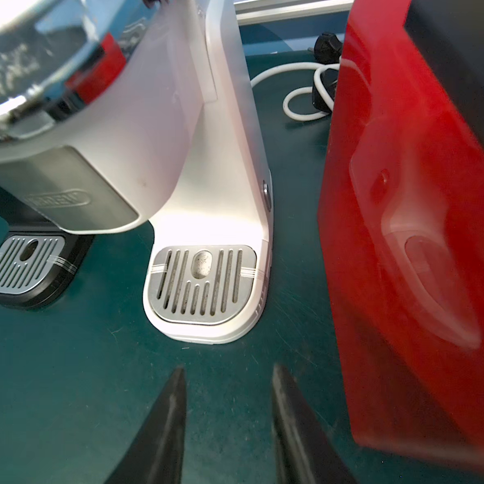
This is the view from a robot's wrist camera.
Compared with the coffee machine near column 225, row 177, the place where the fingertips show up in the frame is lower.
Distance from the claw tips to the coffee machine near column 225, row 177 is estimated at 16 centimetres.
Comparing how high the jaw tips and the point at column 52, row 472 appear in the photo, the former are higher.
